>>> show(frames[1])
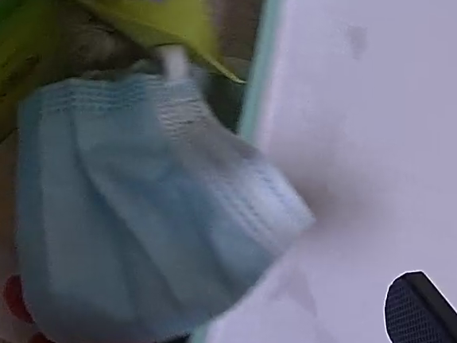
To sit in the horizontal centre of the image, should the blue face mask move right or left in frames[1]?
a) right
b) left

a)

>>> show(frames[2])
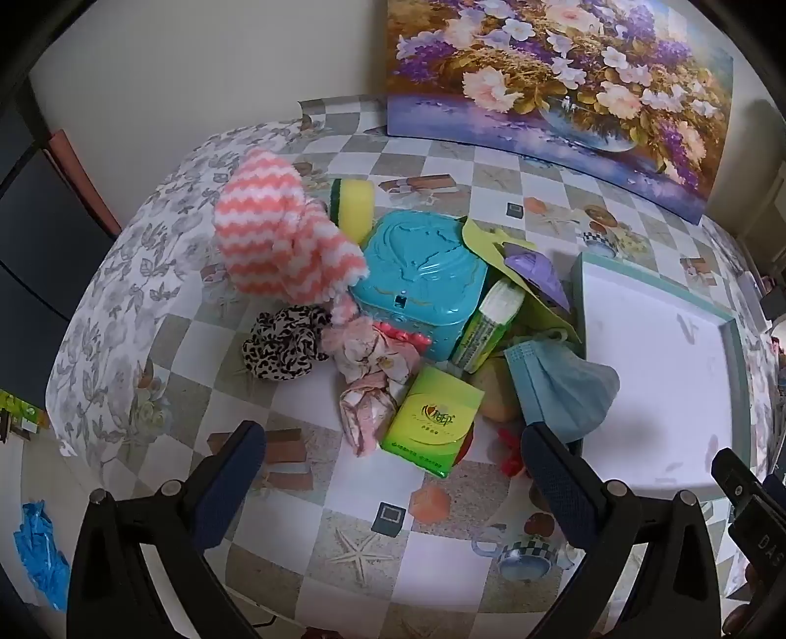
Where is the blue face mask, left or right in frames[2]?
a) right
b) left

a)

